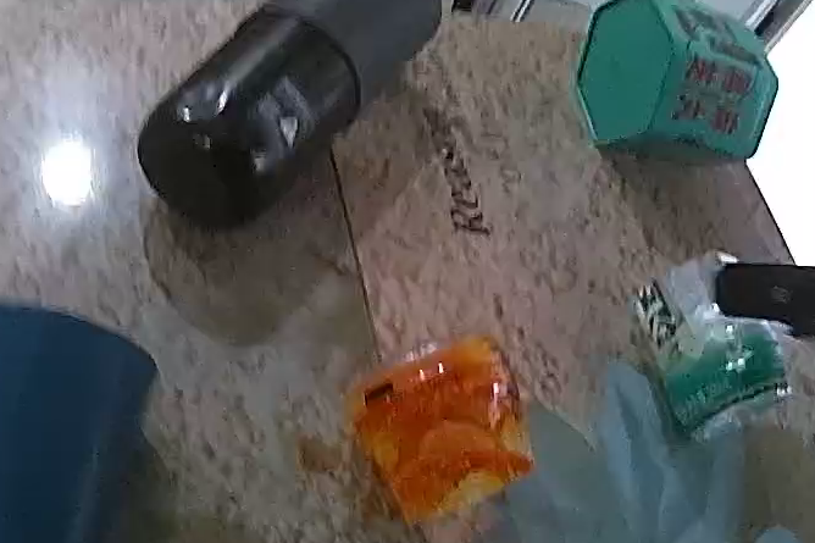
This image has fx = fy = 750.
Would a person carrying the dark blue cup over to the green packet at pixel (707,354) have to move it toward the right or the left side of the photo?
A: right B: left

A

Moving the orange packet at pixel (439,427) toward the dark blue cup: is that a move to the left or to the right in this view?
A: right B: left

B

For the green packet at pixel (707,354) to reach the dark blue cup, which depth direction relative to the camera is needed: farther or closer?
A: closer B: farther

A

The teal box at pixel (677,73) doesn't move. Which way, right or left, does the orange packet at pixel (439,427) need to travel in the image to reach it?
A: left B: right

B

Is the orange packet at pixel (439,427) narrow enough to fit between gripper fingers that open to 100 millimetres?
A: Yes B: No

A

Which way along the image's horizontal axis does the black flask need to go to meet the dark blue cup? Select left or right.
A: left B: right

A

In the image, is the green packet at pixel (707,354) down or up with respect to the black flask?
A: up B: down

B

